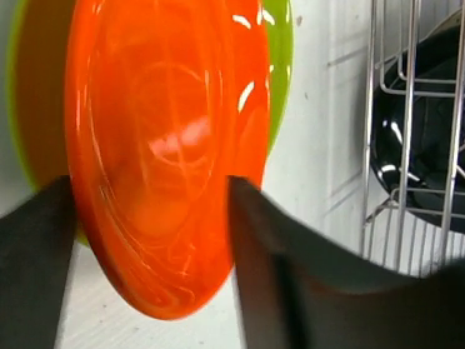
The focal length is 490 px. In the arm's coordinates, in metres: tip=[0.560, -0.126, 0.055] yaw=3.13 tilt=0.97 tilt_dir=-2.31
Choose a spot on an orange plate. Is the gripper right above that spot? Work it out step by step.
Orange plate: pixel (168, 75)
Spot straight below the gripper: (134, 179)
Offset right in the picture ≈ 0.020 m
Offset up in the picture ≈ 0.031 m
Picture right, in the arm's axes = (cos(yaw), sin(yaw)) = (cos(3.13), sin(3.13)) = (-1.000, 0.012)
Picture up, in the arm's axes = (-sin(yaw), cos(yaw)) = (-0.012, -1.000)
Move = offset right × picture right + offset up × picture up = 0.020 × (-1.000, 0.012) + 0.031 × (-0.012, -1.000) = (-0.020, -0.031) m
Goal = tip + move = (0.560, -0.126) + (-0.020, -0.031) = (0.540, -0.157) m
Length of the move = √((-0.020)² + (-0.031)²) = 0.037 m
Lined up (within 0.02 m)? 0.037 ≥ 0.02, so no
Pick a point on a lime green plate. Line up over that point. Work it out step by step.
Lime green plate: pixel (275, 0)
Spot straight below the gripper: (134, 179)
Offset right in the picture ≈ 0.096 m
Offset up in the picture ≈ 0.058 m
Picture right, in the arm's axes = (cos(yaw), sin(yaw)) = (cos(3.13), sin(3.13)) = (-1.000, 0.012)
Picture up, in the arm's axes = (-sin(yaw), cos(yaw)) = (-0.012, -1.000)
Move = offset right × picture right + offset up × picture up = 0.096 × (-1.000, 0.012) + 0.058 × (-0.012, -1.000) = (-0.097, -0.057) m
Goal = tip + move = (0.560, -0.126) + (-0.097, -0.057) = (0.463, -0.183) m
Length of the move = √((-0.097)² + (-0.057)²) = 0.113 m
Lined up to begin with (within 0.02 m)? 0.113 ≥ 0.02, so no
